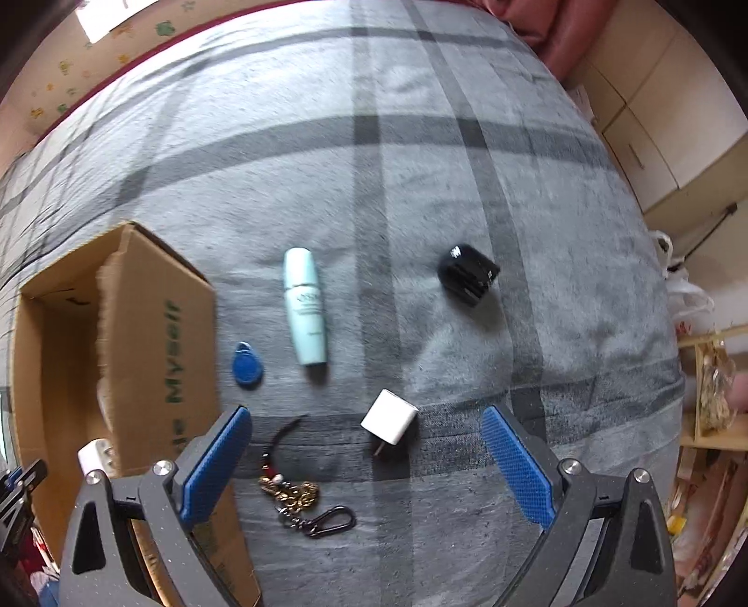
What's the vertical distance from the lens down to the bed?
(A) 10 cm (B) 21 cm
(B)
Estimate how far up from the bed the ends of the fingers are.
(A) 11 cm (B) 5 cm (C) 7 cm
(C)
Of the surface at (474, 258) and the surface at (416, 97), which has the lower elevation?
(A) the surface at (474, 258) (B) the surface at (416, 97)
(B)
